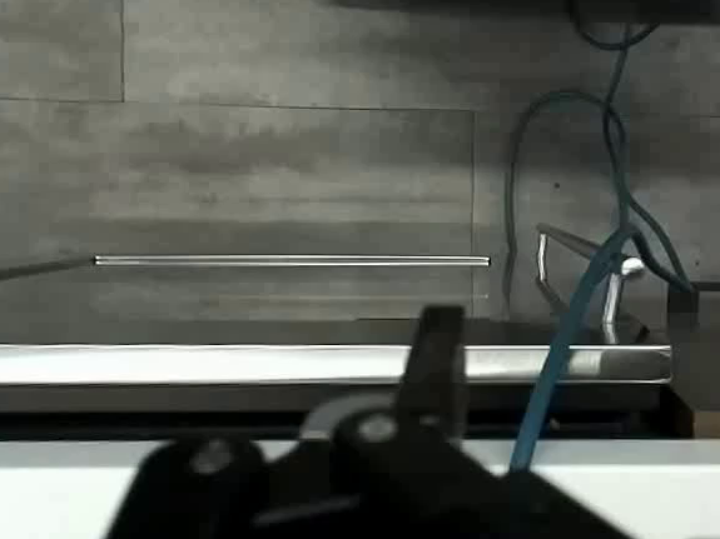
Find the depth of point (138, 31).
Around 1.34 metres
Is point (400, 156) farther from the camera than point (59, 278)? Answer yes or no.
Yes
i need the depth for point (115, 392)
Around 0.46 metres
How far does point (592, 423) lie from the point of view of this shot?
Around 0.44 metres
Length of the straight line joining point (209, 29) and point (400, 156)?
Around 0.31 metres
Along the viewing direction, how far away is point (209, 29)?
Around 1.33 metres
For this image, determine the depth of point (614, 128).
Around 1.25 metres
